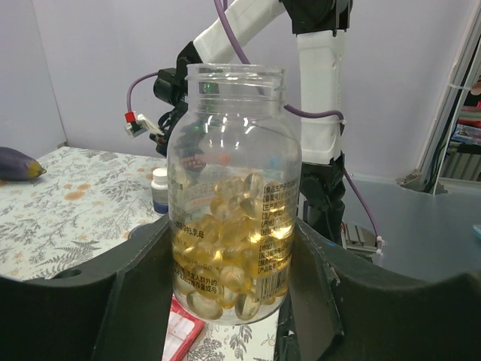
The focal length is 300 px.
the depth at the bottle at (x=234, y=150) in cm?
Answer:
9.2 centimeters
Jaw opening for the bottle at (x=234, y=150) in cm?
Answer:
4.6 centimeters
How long is the bottle at (x=234, y=150) in reality in cm?
Answer:
9.1 centimeters
